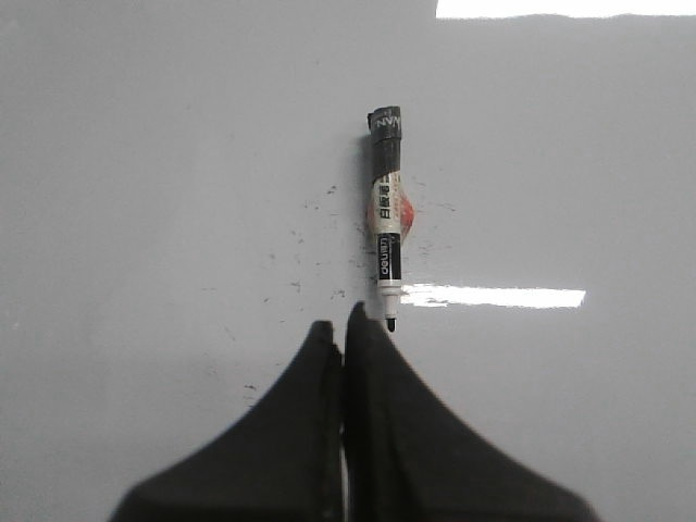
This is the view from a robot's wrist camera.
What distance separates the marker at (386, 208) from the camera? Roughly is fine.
Approx. 13 in
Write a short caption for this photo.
An uncapped marker rests on a smudged whiteboard above a dark gripper.
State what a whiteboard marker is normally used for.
It is normally used for writing or drawing on a whiteboard.
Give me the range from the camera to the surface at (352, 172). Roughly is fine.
Approx. 14 in
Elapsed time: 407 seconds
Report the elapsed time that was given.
The elapsed time is 407 seconds.
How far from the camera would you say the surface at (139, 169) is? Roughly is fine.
Approx. 14 in
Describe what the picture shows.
A black-and-white marker with its tip exposed lies against a glossy, pale surface with dark smudges and bright light reflections, while dark gripper fingers reach in from the bottom.
